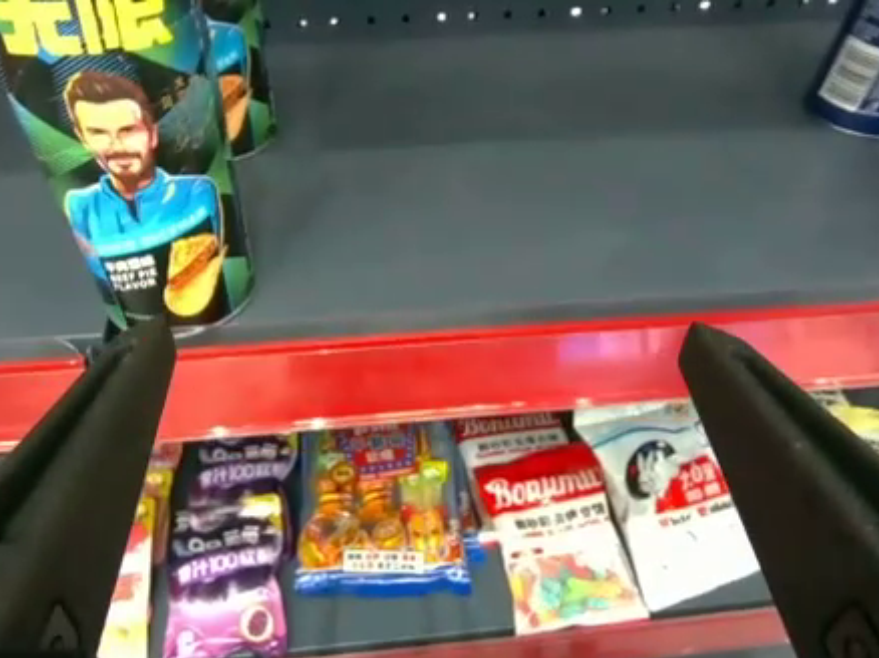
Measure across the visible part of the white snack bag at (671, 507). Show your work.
Physical span ≈ 17.6 cm
Opposite edges: (635, 417), (705, 592)
Span in the image = sqrt((705 - 635)^2 + (592 - 417)^2) = 188 px
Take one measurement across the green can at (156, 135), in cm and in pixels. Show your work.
Physical span ≈ 6.4 cm
Opposite edges: (48, 179), (221, 109)
Span in the image = sqrt((221 - 48)^2 + (179 - 109)^2) = 187 px
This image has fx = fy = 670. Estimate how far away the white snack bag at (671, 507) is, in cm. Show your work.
Depth = focal length * physical span / span in the image = 670 * 17.6 / 188 = 62.7 cm
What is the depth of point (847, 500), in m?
0.085
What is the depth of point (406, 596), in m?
0.608
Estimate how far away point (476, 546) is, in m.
0.638
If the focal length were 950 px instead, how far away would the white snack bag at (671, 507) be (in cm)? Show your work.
Depth = focal length * physical span / span in the image = 950 * 17.6 / 188 = 88.9 cm
